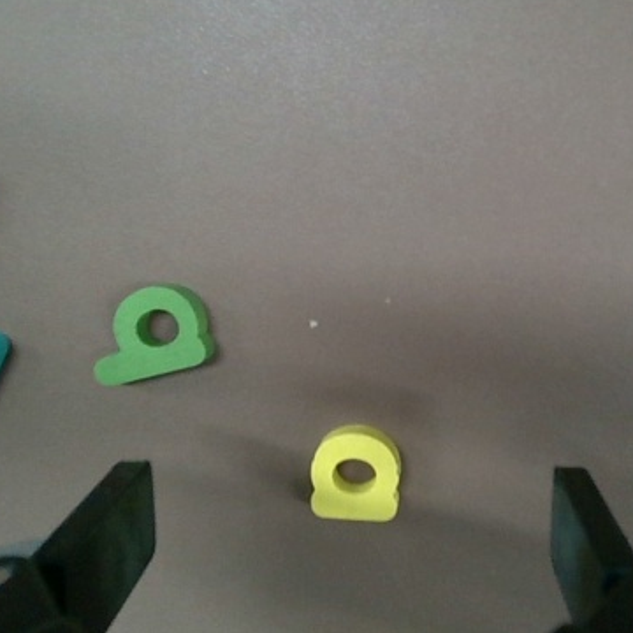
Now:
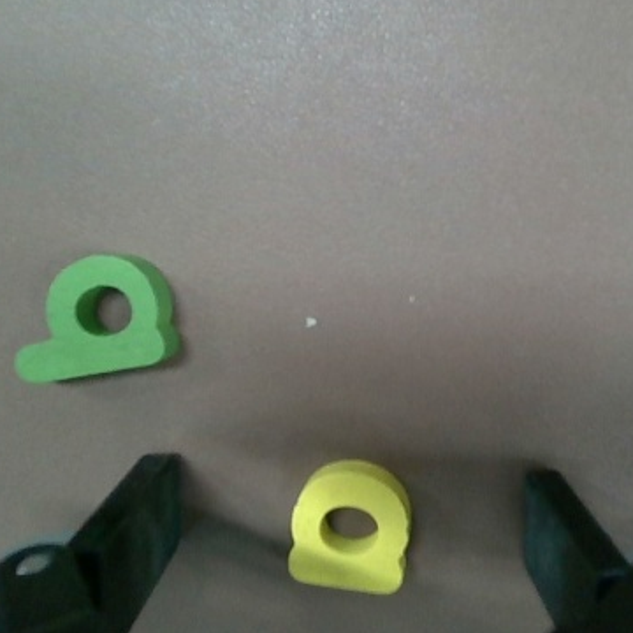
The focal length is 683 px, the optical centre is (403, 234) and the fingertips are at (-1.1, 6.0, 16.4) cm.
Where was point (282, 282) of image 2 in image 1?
[289, 295]
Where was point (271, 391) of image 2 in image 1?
[288, 377]
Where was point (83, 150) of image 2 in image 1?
[127, 203]
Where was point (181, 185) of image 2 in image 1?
[206, 223]
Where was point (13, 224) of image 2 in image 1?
[80, 266]
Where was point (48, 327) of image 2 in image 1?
[116, 344]
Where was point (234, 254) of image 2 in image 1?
[251, 276]
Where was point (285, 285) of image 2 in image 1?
[291, 297]
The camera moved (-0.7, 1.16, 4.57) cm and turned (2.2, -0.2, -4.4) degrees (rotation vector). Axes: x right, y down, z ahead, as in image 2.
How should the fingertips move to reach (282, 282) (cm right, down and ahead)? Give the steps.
Same point in image 1: (289, 295)
Lens distortion: small
Corrected for the turn = (289, 295) rotated by (-2.2, 0.2, 4.4) degrees = (286, 313)
Disparity in y = 313 - 282 = 31 px
Pixels from centre = 313 - 234 = 79 px
Depth = (focal length × move down - pixels from centre × move ahead) / disparity = (683 × 1.16 - 79 × 4.57) / 31 = (792.28 - 361.03) / 31 = 431.25 / 31 = 13.9 cm
Right of the camera = (x - centre x) × depth / focal length = (282 - 403) × 13.9 / 683 = -2.5 cm
Down from the camera = (y - centre y) × depth / focal length = (282 - 234) × 13.9 / 683 = 1.0 cm
Offset = (right, down, depth) - fingertips = (-2.5, 1.0, 13.9) - (-1.1, 6.0, 16.4) = (-1.4, -5.0, -2.5) cm
Would the fingertips close on that exact spot? no
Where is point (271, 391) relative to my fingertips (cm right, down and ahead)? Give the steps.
Same point in image 1: (288, 377)
Lens distortion: small
Corrected for the turn = (288, 377) rotated by (-2.2, 0.2, 4.4) degrees = (278, 395)
Disparity in x = 278 - 271 = 7 px, too small to triangulate
Estimated depth ≈ 14.7 cm
Right of the camera = (x - centre x) × depth / focal length = (271 - 403) × 14.7 / 683 = -2.8 cm
Down from the camera = (y - centre y) × depth / focal length = (391 - 234) × 14.7 / 683 = 3.4 cm
Offset = (right, down, depth) - fingertips = (-2.8, 3.4, 14.7) - (-1.1, 6.0, 16.4) = (-1.7, -2.6, -1.7) cm
Would the fingertips close on that exact spot? no
